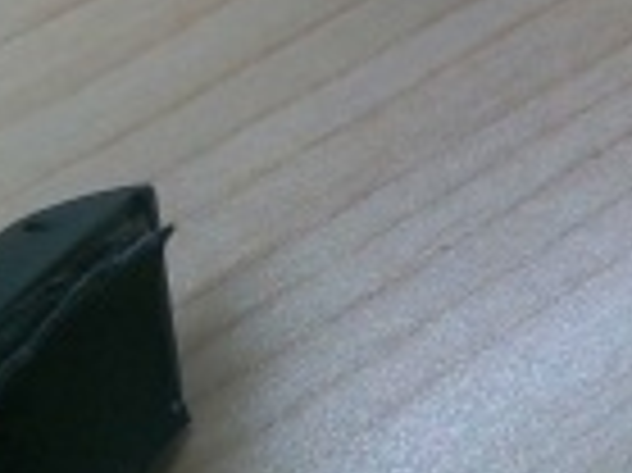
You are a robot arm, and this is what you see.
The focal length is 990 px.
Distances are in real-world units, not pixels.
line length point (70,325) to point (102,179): 1.8 inches
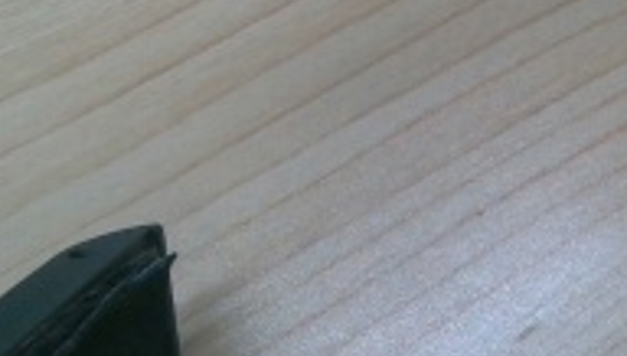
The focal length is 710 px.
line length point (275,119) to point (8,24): 2.2 inches
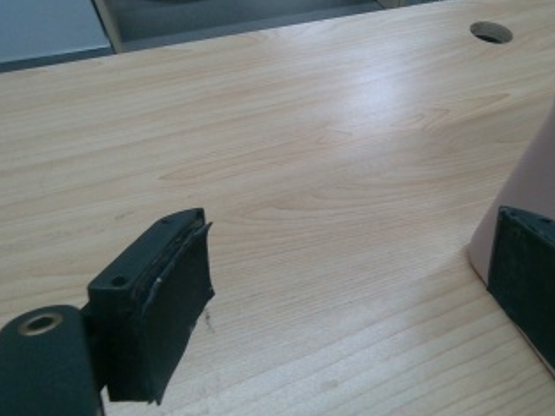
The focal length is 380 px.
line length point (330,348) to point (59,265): 7.0 inches
